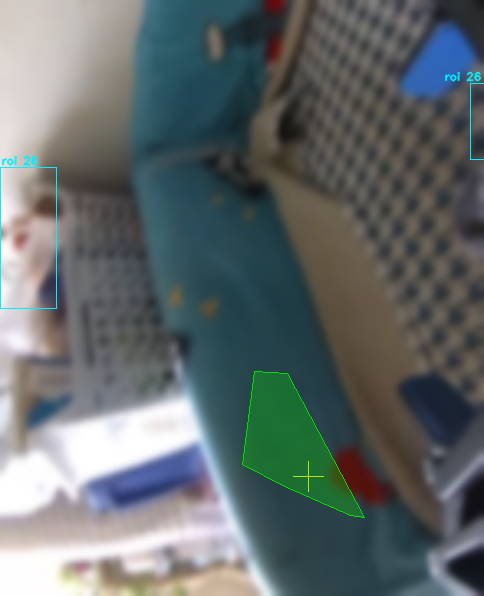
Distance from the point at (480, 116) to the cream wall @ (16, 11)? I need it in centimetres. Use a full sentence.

The direct distance between the cream wall @ (16, 11) and the point at (480, 116) works out to 55.1 centimeters.

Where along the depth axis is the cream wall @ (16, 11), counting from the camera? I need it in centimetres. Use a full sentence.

The estimated depth of the cream wall @ (16, 11) from the camera is 41.6 centimeters.

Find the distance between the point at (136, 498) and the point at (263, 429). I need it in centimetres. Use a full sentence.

The estimated distance from the point at (263, 429) to the point at (136, 498) is 47.3 centimeters.

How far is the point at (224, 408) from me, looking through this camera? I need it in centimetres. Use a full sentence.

Measured from the camera, the point at (224, 408) is 34.7 centimeters away.

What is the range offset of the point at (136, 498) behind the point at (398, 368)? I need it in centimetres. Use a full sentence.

The camera's distance to the point at (136, 498) is greater than its distance to the point at (398, 368) by 35.8 centimeters.

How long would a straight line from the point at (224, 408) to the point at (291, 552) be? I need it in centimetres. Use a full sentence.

A string stretched from the point at (224, 408) to the point at (291, 552) would measure 12.8 centimeters.

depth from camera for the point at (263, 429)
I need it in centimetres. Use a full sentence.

The point at (263, 429) is at a depth of 33.3 centimeters.

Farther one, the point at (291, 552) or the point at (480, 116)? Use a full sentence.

Looking at the point at (291, 552) and the point at (480, 116), the one further back is the point at (291, 552).

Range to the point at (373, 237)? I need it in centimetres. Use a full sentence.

Seen from the camera, the point at (373, 237) lies at a depth of 34.5 centimeters.

